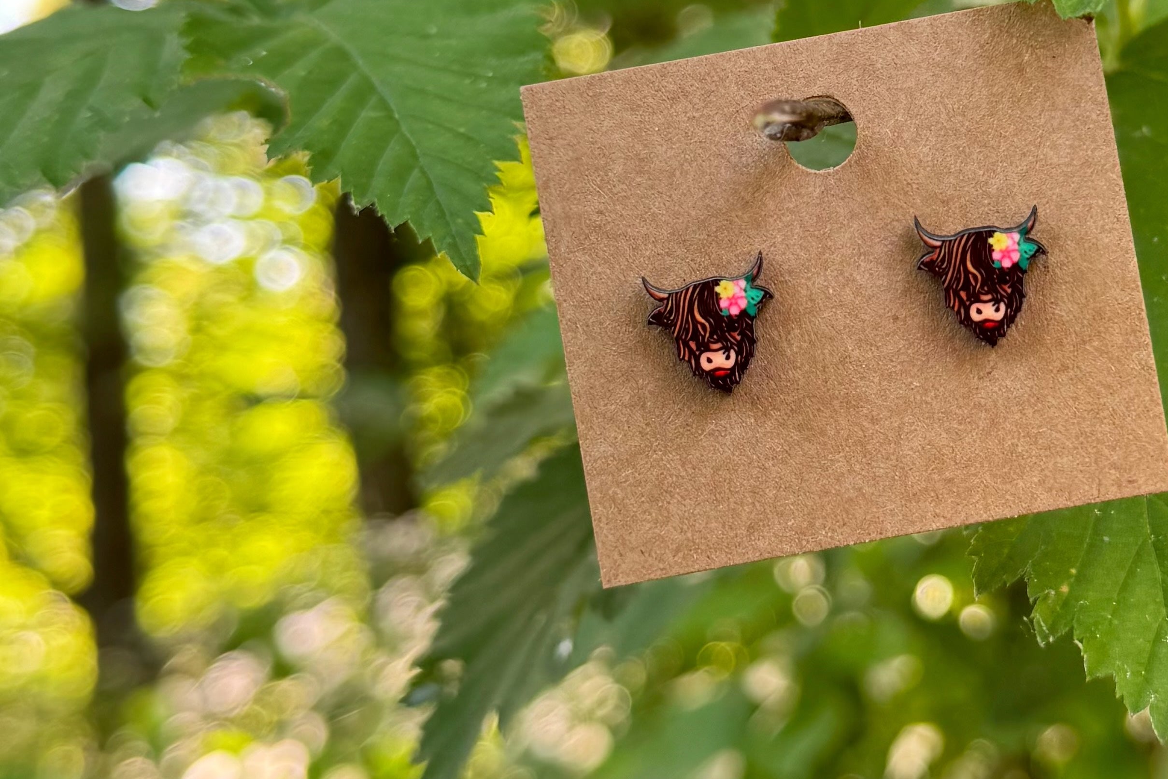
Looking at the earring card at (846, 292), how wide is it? Around 51 millimeters
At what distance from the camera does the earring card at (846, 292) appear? Around 168 millimeters
